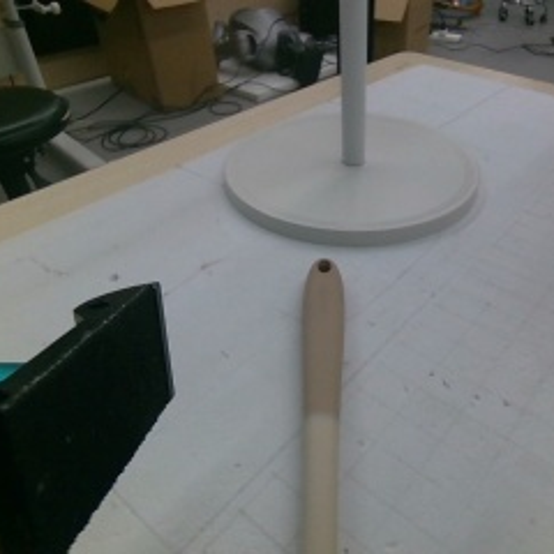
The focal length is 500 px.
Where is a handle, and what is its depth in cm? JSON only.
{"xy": [324, 393], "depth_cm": 22.5}
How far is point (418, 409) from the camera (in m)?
0.240
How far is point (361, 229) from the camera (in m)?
0.337
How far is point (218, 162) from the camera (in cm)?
43.5
